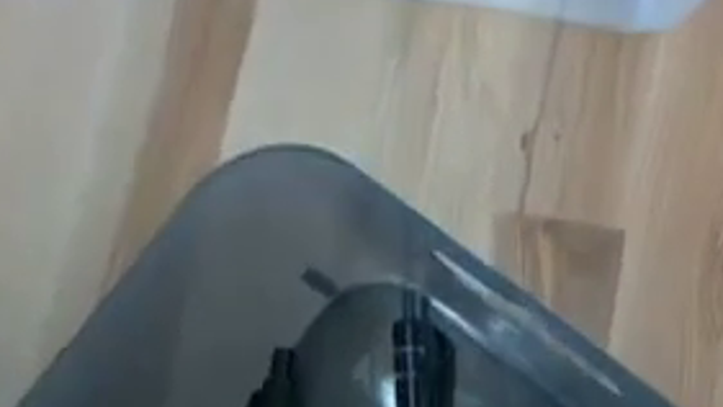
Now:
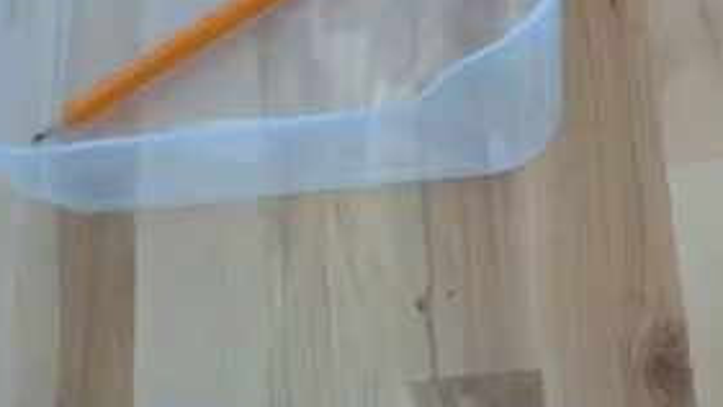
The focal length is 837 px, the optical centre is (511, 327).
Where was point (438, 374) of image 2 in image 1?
[524, 210]
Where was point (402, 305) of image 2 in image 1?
[506, 136]
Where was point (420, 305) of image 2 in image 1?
[524, 140]
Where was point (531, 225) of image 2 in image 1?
[653, 91]
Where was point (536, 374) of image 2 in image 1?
[620, 235]
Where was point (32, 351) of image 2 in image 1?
[129, 85]
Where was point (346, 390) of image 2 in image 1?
[431, 201]
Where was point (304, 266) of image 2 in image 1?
[419, 72]
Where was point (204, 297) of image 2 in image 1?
[313, 76]
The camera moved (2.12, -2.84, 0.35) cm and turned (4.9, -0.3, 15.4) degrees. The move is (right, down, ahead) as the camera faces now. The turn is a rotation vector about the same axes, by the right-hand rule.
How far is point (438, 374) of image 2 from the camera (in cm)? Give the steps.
Match in image 1: (524, 210)
Lens distortion: small
With the camera's turn undone = (524, 210) rotated by (-4.9, 0.3, -15.4) degrees = (506, 282)
Disparity in y = 282 - 374 = -92 px
Pixels from centre = 282 - 327 = -45 px
Depth = (focal length * move down - pixels from centre * move ahead) / disparity = (837 * (-2.84) - (-45) * 0.35) / (-92) = (-2377.08 - (-15.75)) / (-92) = -2361.33 / (-92) = 25.7 cm
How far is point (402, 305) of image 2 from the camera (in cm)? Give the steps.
Match in image 1: (506, 136)
Lens distortion: small
With the camera's turn undone = (506, 136) rotated by (-4.9, 0.3, -15.4) degrees = (470, 217)
Disparity in y = 217 - 305 = -88 px
Pixels from centre = 217 - 327 = -110 px
Depth = (focal length * move down - pixels from centre * move ahead) / disparity = (837 * (-2.84) - (-110) * 0.35) / (-88) = (-2377.08 - (-38.5)) / (-88) = -2338.58 / (-88) = 26.6 cm
